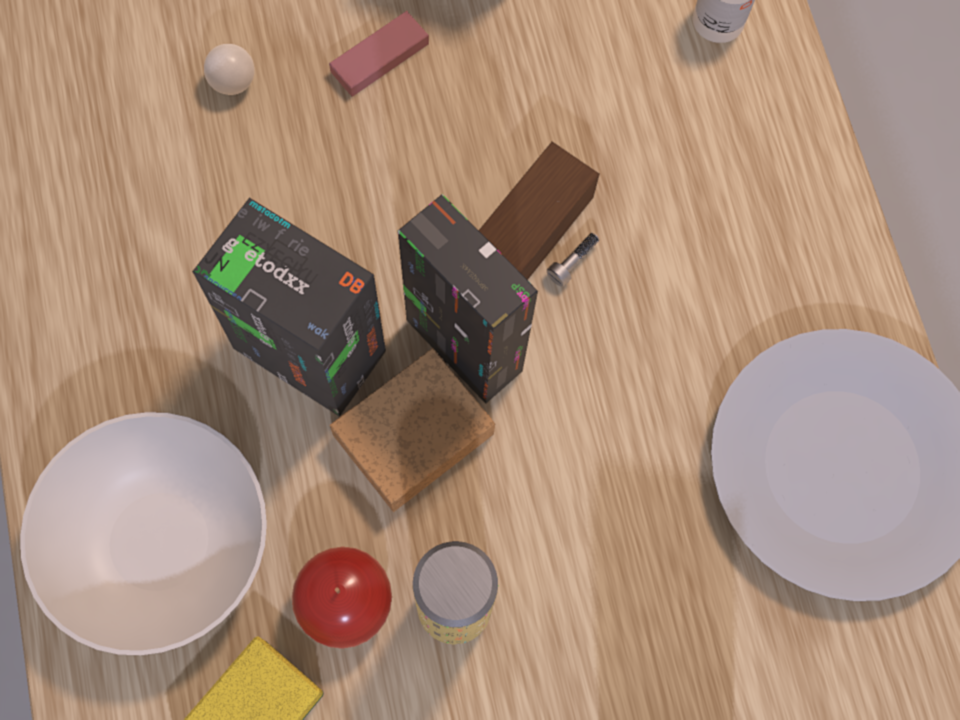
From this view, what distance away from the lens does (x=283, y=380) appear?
0.946 m

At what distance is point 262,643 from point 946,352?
1267mm

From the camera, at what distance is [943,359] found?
180.0 centimetres

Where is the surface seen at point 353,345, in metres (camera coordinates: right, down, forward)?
(-0.086, -0.010, 0.858)

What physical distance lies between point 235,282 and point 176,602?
247 mm

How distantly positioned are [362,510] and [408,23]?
40.0 cm

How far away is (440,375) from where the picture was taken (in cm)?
91.8

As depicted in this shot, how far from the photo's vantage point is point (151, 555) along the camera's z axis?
35.56 inches

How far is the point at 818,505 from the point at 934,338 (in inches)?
38.65

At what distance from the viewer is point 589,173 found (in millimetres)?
957

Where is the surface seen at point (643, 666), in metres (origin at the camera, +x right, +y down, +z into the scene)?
(0.116, 0.218, 0.892)

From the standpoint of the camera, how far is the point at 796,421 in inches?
37.18

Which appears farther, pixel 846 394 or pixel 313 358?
pixel 846 394

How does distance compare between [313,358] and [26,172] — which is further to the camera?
[26,172]

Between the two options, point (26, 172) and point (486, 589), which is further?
point (26, 172)

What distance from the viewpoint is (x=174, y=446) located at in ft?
2.973

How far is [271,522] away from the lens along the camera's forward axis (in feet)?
3.006
